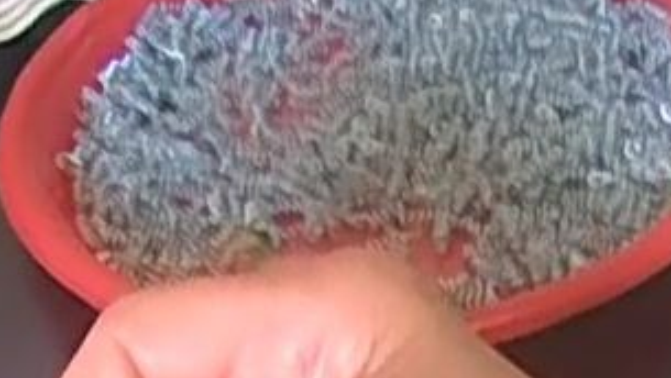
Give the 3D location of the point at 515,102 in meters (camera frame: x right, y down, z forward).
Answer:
(0.059, -0.028, 0.430)

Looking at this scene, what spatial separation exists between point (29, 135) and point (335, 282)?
0.202 metres

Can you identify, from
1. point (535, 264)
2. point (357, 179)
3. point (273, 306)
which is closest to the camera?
point (273, 306)

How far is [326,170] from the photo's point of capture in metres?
0.420

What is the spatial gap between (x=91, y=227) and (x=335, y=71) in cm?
10.5

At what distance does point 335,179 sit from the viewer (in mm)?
418

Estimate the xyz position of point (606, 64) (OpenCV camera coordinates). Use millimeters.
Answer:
(90, -41, 438)

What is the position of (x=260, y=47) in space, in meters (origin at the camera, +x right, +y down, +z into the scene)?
(-0.027, -0.052, 0.484)

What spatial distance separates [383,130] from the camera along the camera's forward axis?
43.0 centimetres

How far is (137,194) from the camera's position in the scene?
42.0 cm

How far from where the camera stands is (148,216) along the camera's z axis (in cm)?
41.6

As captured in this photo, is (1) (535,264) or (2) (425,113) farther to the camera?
(2) (425,113)

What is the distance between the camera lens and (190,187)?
0.427 metres

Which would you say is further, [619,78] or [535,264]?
[619,78]

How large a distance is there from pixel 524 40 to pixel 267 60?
0.094m

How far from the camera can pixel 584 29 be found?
452 mm

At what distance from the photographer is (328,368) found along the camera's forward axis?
0.818ft

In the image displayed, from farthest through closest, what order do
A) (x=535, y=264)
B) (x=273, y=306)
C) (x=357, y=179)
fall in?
(x=357, y=179)
(x=535, y=264)
(x=273, y=306)

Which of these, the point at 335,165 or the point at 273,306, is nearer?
the point at 273,306

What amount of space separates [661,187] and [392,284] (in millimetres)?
167

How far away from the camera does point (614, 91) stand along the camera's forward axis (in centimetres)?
42.7
